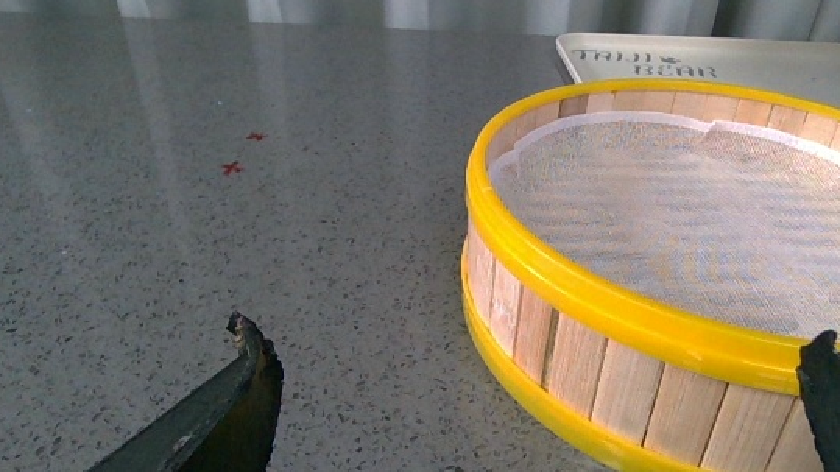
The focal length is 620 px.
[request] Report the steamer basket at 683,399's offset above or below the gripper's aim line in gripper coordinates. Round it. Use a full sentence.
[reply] In the tool frame, the vertical correction needed to align with the steamer basket at 683,399 is 6 cm down.
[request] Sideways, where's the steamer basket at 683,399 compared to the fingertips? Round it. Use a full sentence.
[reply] The side-to-side move that centers the gripper on the steamer basket at 683,399 is 5 cm right.
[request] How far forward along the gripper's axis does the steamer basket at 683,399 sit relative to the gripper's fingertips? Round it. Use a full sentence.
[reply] Along the gripper's pointing direction, the steamer basket at 683,399 lies ahead of the fingertips by 6 cm.
